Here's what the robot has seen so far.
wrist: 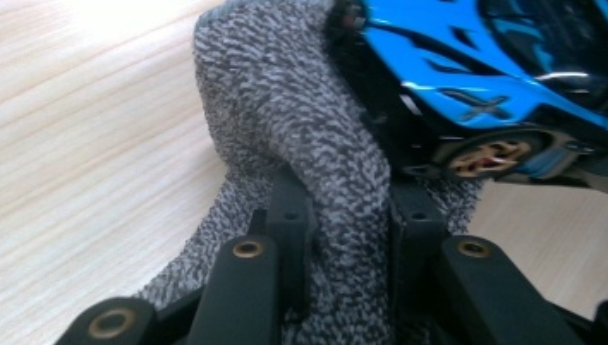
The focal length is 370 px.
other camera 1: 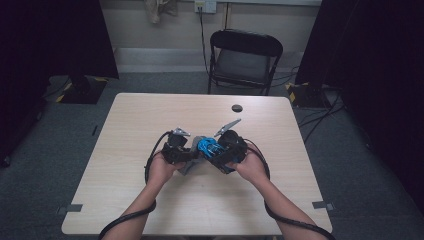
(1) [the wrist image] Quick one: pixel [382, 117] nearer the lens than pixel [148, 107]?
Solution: Yes
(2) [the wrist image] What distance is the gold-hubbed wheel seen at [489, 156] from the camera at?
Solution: 8.1 cm
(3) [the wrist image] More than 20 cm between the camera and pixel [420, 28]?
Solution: No
